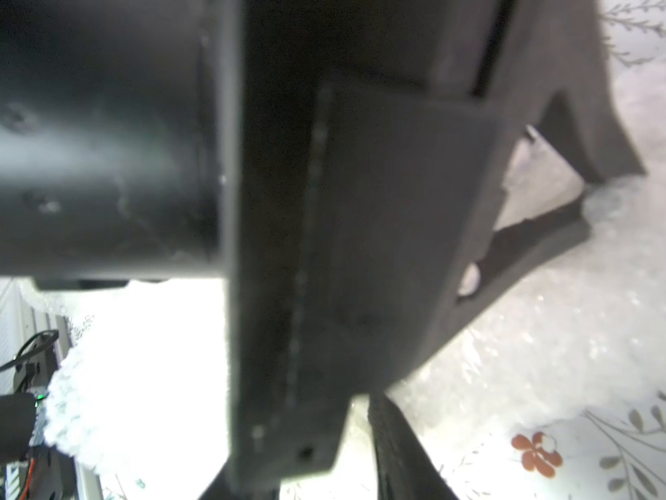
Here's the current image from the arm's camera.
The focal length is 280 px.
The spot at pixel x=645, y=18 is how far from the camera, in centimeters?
roughly 15.1 cm
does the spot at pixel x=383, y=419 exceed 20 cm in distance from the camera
no
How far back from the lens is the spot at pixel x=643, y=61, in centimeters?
roughly 14.5 cm
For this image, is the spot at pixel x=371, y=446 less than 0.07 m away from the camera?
no
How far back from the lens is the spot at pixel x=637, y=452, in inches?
roughly 4.5 in
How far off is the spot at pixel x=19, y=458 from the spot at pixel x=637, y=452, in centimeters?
roughly 48.7 cm
